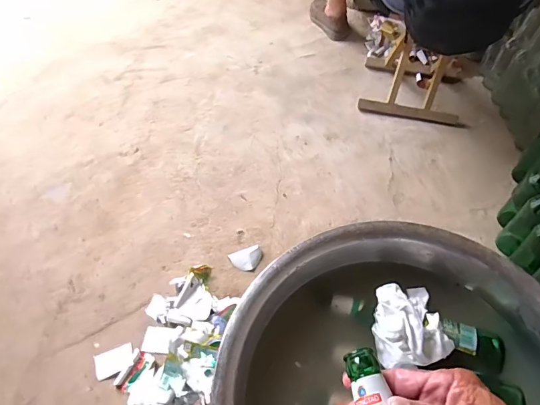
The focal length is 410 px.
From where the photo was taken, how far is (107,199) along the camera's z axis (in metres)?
1.028

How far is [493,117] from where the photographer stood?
4.159ft

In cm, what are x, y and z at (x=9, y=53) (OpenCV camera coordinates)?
(-86.9, -49.6, 139.5)

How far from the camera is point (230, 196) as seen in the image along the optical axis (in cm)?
104.0

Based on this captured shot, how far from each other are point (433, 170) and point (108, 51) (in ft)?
3.665

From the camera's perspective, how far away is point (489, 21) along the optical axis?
0.980m

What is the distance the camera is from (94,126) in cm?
117.9

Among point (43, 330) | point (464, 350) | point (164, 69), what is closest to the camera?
point (464, 350)

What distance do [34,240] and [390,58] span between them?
115.3cm

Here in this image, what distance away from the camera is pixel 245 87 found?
1.308 metres

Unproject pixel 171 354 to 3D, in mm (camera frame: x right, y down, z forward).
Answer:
(-180, 279, 757)

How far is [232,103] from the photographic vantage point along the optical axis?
1263 millimetres

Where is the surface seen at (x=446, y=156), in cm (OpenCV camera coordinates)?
(49.9, -12.9, 114.4)

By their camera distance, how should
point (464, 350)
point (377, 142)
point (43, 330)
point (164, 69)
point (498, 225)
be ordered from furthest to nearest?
point (164, 69)
point (377, 142)
point (498, 225)
point (43, 330)
point (464, 350)

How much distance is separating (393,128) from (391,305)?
76.9cm

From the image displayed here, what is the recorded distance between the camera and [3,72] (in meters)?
1.336

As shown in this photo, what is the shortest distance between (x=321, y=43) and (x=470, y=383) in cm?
140.2

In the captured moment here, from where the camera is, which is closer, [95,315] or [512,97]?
[95,315]

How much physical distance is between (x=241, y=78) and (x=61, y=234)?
72.6 centimetres

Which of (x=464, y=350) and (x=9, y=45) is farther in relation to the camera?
(x=9, y=45)

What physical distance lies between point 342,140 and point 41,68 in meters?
0.987

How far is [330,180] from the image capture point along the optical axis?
1.081 metres

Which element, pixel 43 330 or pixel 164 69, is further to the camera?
pixel 164 69
